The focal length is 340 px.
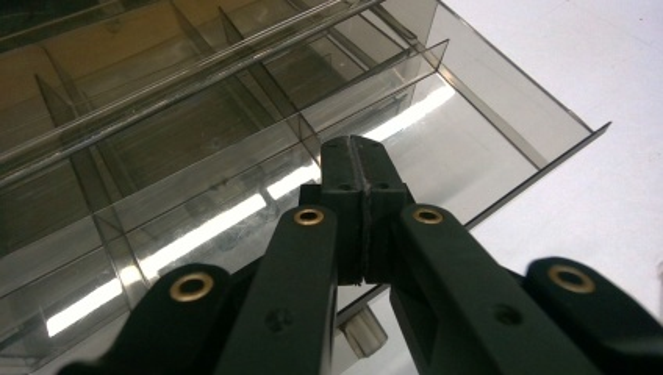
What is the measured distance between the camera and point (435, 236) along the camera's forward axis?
7.2 centimetres

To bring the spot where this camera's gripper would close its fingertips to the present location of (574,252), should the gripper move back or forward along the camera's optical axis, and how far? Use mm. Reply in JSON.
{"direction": "forward", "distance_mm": 78}

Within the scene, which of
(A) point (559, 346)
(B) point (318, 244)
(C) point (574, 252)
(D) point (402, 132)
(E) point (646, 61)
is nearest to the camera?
(A) point (559, 346)

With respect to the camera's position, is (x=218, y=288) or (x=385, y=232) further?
(x=385, y=232)

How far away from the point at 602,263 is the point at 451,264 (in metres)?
0.175

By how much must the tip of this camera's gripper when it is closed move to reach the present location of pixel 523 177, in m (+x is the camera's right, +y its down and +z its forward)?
(0.113, -0.002, 0.101)

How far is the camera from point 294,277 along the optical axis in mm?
60

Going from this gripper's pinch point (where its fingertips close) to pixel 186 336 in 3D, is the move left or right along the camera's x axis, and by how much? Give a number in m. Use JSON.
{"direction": "left", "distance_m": 0.027}

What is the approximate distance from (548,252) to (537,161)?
59 millimetres

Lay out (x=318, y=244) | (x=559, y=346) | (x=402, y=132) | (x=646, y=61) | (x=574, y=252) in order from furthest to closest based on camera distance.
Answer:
1. (x=646, y=61)
2. (x=402, y=132)
3. (x=574, y=252)
4. (x=318, y=244)
5. (x=559, y=346)

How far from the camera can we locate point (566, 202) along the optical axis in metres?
0.200

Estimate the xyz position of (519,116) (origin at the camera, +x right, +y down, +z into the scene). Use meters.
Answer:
(0.129, -0.049, 0.231)

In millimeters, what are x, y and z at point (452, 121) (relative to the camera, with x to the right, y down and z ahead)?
(82, -45, 229)

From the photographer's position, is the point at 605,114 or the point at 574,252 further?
the point at 605,114

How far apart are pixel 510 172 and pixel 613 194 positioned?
0.061 m

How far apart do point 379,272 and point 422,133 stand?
0.502 ft

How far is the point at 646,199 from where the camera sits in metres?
0.201

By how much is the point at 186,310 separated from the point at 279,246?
20 millimetres

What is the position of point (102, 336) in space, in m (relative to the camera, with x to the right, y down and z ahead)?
(-0.109, 0.071, 0.160)

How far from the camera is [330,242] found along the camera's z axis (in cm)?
7.0

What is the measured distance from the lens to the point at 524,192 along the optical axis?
8.00 inches

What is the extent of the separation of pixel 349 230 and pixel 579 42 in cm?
29.1

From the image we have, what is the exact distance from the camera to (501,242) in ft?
0.618

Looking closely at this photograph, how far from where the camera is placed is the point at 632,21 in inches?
11.03

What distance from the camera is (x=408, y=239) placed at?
7.4 centimetres

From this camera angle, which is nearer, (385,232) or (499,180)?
(385,232)

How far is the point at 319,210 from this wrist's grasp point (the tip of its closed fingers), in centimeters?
2.8
